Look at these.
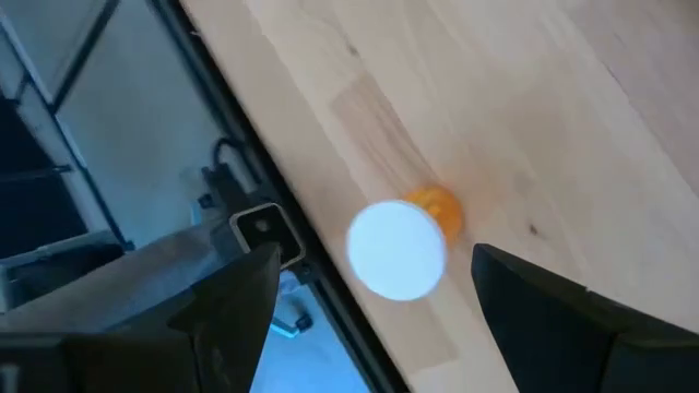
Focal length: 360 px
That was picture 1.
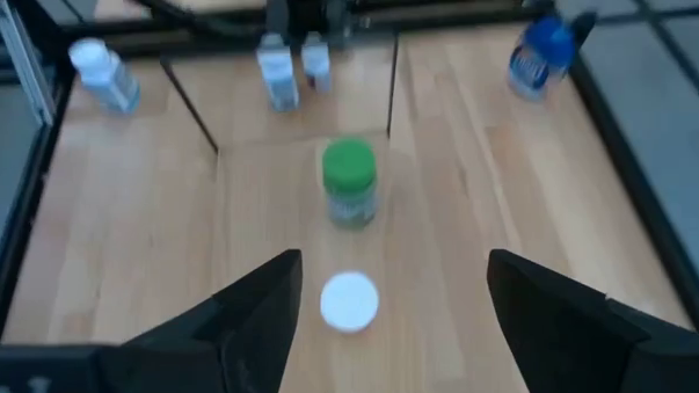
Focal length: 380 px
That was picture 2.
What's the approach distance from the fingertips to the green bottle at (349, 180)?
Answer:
20.2 centimetres
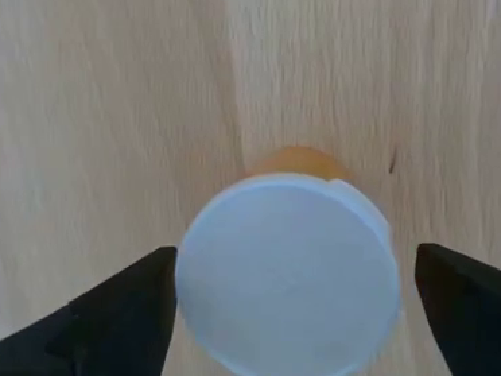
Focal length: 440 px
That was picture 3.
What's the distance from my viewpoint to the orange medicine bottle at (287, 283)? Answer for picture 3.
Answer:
8.6 centimetres
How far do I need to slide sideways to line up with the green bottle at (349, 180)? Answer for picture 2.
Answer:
2.3 centimetres left
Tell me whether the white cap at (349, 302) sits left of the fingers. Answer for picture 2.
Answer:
Yep
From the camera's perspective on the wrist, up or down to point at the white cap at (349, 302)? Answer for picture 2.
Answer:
Down
